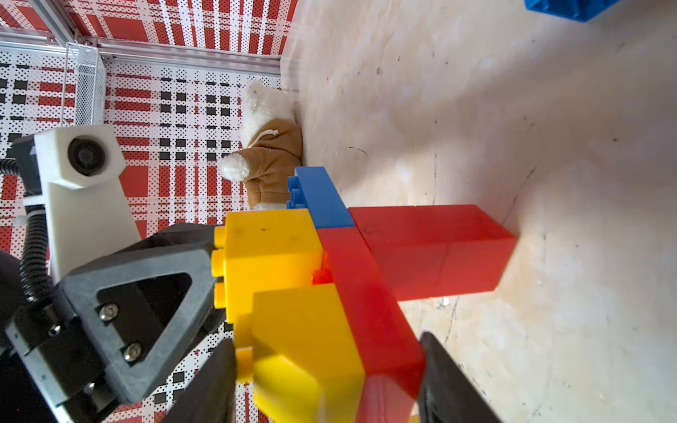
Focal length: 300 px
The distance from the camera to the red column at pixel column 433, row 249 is 6 inches.
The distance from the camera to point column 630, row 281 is 4 inches.
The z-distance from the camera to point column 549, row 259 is 5 inches.
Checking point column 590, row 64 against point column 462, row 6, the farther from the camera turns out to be point column 462, row 6.
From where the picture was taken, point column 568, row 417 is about 5 inches away.
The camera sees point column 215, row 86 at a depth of 29 inches.
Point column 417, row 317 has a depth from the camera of 9 inches.
